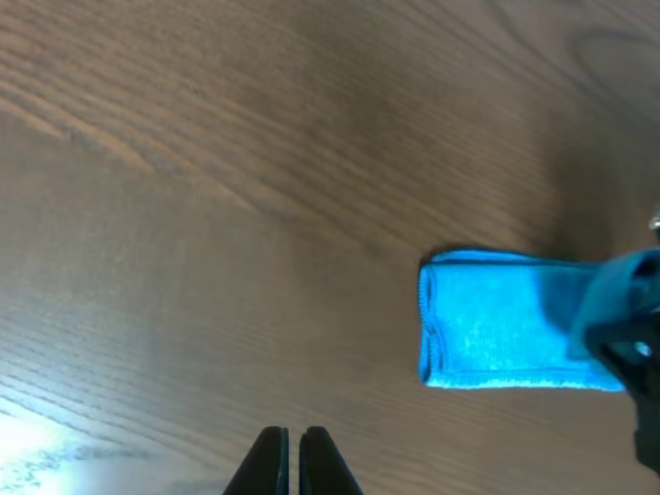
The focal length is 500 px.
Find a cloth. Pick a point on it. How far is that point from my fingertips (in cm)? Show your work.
Where the fingertips would meet: at (286, 451), depth ≈ 9.5 cm
Cloth: at (512, 306), depth ≈ 40.0 cm
Ahead = object depth − fingertip depth = 40.0 − 9.5 = 30.5 cm
Right of the fingertips ≈ 18.0 cm
Down from the fingertips ≈ -0.9 cm
Distance = √(ahead² + right² + down²) = √(30.5² + 18.0² + (-0.9)²) = 35.4 cm
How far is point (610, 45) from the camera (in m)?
0.45
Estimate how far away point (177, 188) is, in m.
0.34
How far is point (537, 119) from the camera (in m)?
0.42
